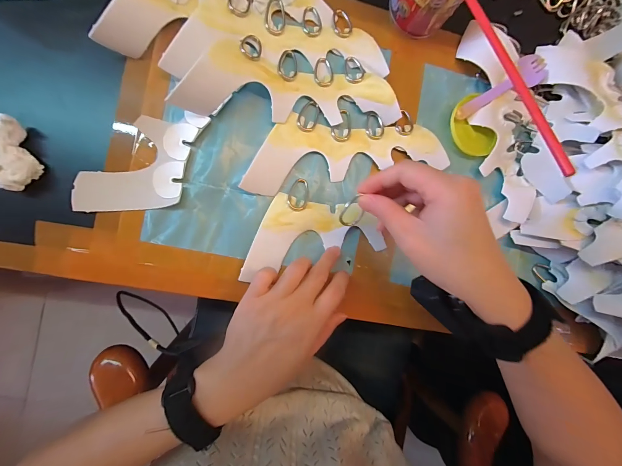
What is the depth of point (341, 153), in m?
0.286
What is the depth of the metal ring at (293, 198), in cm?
28.8
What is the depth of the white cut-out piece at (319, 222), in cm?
29.1
